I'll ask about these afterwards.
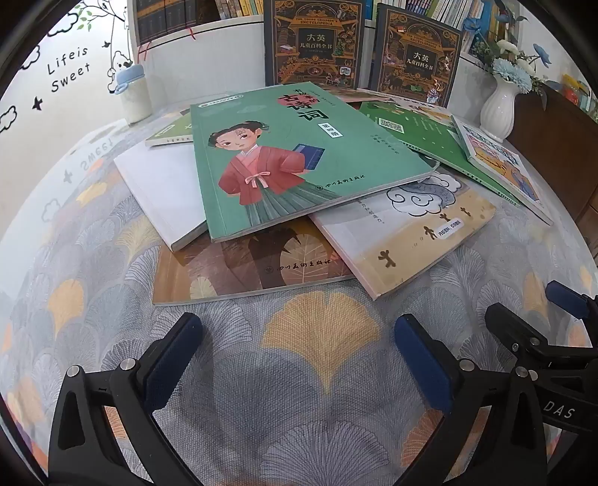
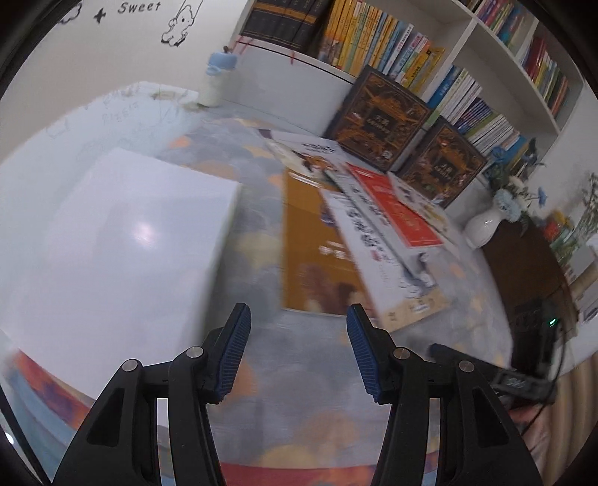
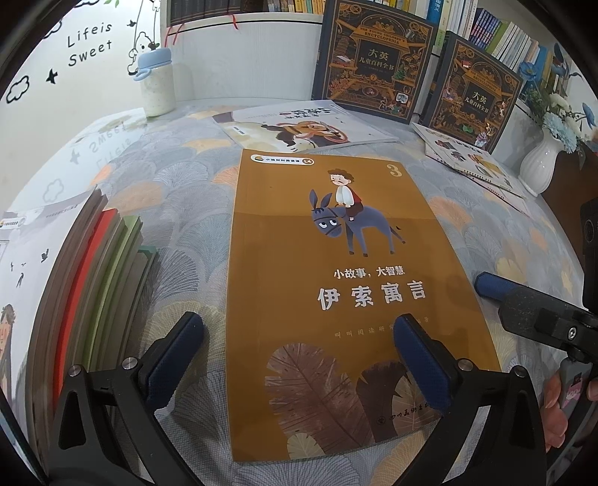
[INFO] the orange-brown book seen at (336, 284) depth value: 126 mm
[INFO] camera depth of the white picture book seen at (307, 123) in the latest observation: 278 mm
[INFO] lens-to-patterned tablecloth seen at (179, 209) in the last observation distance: 156 mm
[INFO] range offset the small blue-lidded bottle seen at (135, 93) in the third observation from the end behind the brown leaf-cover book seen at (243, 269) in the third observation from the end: 187 mm
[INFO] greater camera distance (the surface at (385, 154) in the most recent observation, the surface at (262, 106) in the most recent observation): the surface at (262, 106) in the most recent observation
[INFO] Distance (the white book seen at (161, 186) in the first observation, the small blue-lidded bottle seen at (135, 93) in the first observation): 393 mm
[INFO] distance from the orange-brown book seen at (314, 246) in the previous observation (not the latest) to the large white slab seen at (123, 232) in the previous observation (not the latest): 198 mm
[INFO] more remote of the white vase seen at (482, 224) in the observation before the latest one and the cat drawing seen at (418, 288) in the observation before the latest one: the white vase
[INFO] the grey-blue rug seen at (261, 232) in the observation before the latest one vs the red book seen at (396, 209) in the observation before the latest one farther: the red book
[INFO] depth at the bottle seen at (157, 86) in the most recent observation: 274 mm
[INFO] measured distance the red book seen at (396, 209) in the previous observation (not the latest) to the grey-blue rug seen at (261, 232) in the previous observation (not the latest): 294 mm
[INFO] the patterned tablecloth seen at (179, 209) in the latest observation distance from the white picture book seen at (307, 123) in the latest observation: 212 mm
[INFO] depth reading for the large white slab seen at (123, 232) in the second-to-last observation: 142 mm
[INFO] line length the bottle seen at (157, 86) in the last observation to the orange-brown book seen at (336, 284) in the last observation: 438 mm
